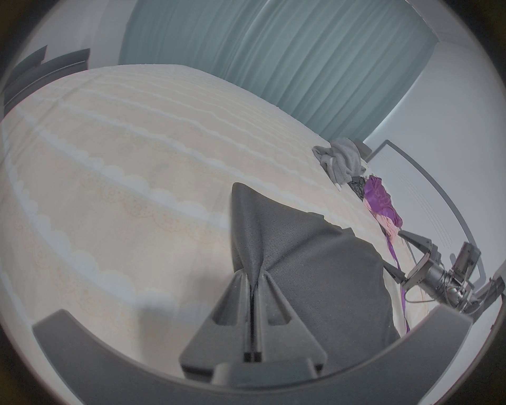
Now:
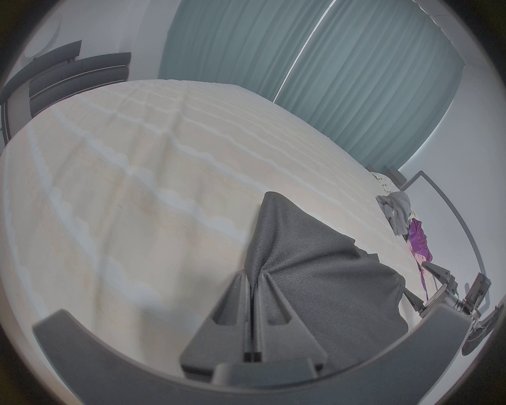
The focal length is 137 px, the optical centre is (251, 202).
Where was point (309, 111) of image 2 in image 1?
[261, 86]
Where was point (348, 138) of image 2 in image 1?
[304, 110]
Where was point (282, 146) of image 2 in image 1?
[161, 91]
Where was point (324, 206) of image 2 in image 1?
[155, 119]
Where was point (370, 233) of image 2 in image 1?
[248, 155]
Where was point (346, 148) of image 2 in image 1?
[304, 121]
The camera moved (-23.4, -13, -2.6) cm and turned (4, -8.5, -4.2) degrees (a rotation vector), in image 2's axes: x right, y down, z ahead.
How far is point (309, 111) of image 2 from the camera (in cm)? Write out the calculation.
Match in image 1: (261, 86)
Lens distortion: too large to triangulate
Depth by eye ≈ 114.5 cm
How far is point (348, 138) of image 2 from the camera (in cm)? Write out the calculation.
Match in image 1: (304, 110)
Lens distortion: too large to triangulate
Depth by eye ≈ 118.1 cm
